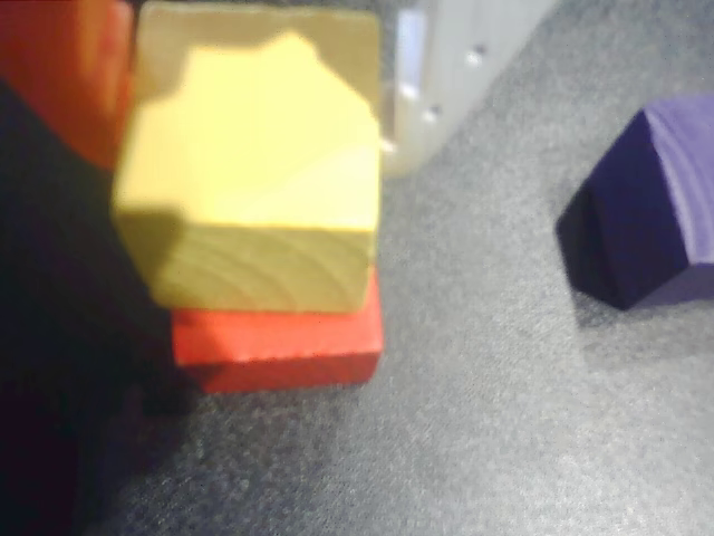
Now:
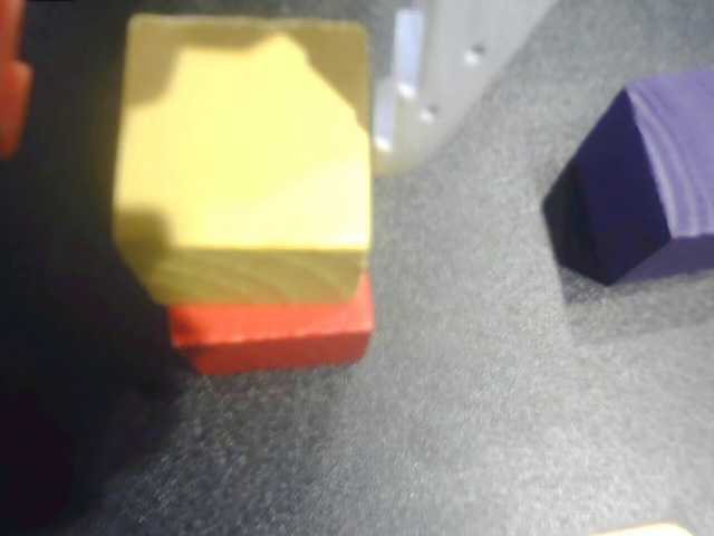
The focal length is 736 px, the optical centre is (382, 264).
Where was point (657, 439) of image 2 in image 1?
[672, 470]
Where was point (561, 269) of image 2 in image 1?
[575, 293]
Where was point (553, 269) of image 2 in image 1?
[567, 293]
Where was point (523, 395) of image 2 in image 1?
[535, 423]
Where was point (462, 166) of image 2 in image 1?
[475, 186]
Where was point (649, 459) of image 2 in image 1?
[664, 490]
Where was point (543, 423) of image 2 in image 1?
[555, 452]
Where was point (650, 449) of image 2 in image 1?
[665, 480]
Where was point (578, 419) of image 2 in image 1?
[591, 448]
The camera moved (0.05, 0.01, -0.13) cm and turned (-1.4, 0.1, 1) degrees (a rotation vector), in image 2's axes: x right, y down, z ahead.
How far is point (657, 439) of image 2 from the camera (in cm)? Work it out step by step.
Same point in image 1: (672, 470)
Lens distortion: too large to triangulate
Depth ≈ 4.5 cm
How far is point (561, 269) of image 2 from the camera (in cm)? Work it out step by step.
Same point in image 1: (575, 293)
Lens distortion: small
Corrected for the turn = (575, 293) rotated by (1.4, -0.1, -1) degrees = (574, 272)
Disparity in x = 574 - 561 = 13 px
Pixels from centre = 574 - 382 = 192 px
Depth = (focal length * move right - pixels from centre * move ahead) / disparity = (736 * 0.05 - 192 * (-0.13)) / 13 = (36.8 - (-24.96)) / 13 = 61.76 / 13 = 4.8 cm
